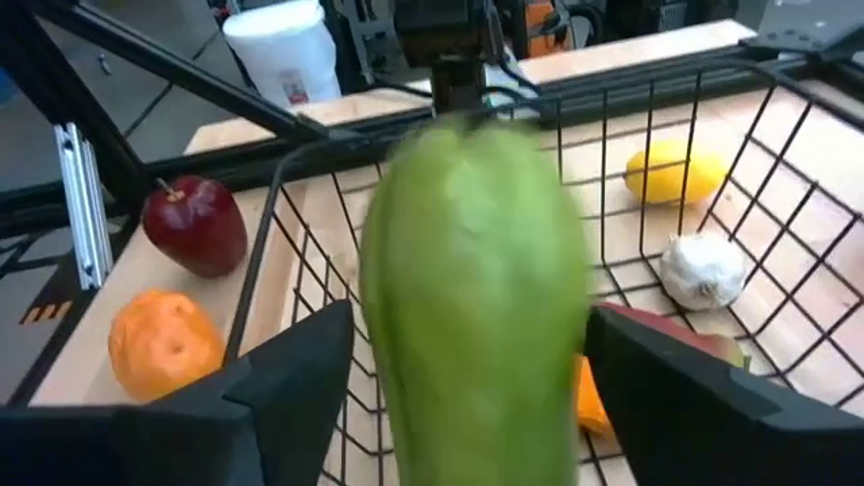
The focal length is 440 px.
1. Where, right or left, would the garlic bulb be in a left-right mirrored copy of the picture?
left
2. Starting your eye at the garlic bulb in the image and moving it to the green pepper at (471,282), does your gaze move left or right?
left
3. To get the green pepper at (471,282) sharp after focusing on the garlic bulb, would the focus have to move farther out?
no
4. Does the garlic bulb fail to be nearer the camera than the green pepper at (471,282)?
yes
